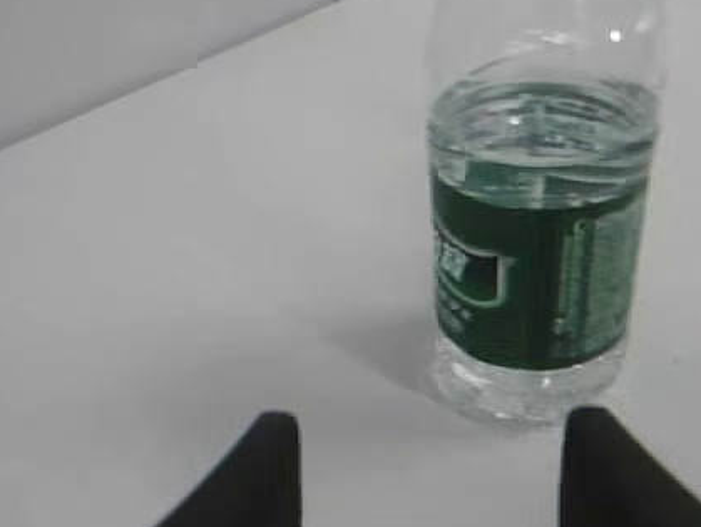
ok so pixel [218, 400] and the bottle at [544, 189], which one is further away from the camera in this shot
pixel [218, 400]
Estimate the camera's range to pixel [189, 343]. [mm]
278
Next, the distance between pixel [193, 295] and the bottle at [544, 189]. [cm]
14.8
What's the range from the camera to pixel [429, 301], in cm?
28.5
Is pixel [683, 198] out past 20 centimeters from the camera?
yes
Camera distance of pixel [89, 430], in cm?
25.0
